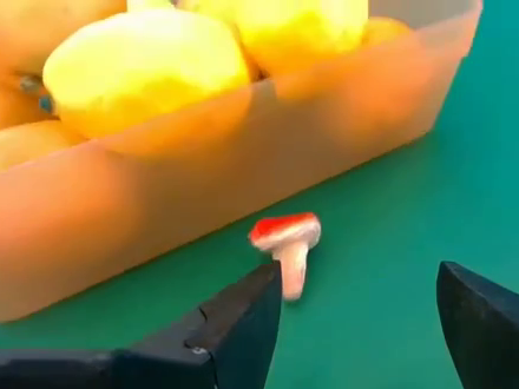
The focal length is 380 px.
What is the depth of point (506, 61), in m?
0.269
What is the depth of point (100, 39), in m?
0.120
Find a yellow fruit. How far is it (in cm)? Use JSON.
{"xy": [151, 60], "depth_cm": 11.9}
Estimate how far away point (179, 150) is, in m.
0.127
